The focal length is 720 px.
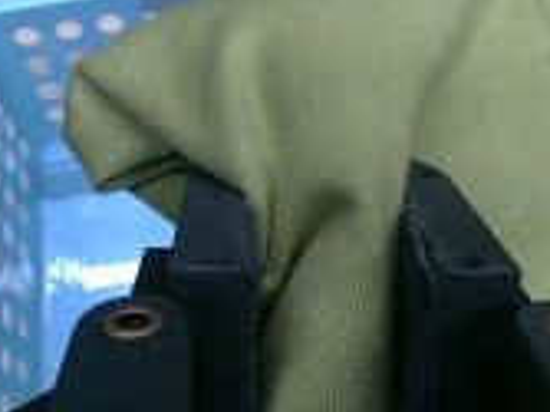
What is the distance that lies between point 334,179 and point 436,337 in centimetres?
2.2

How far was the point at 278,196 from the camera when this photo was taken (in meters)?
0.090

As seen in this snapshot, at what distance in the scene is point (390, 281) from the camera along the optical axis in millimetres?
88

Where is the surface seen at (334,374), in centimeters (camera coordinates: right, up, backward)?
(0.7, -1.9, -8.1)

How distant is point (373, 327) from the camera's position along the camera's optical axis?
85 mm

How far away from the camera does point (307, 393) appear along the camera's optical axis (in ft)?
0.263

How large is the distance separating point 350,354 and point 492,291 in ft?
0.056

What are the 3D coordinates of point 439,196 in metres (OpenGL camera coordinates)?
(0.021, 0.001, -0.093)

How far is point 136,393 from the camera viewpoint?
0.062 meters

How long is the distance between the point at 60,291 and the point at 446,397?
0.231 metres

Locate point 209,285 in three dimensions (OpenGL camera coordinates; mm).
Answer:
(-7, -8, -76)

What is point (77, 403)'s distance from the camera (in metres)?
0.061

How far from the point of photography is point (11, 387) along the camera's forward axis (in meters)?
0.238

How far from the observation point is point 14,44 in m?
0.257

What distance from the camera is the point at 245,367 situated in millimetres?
79
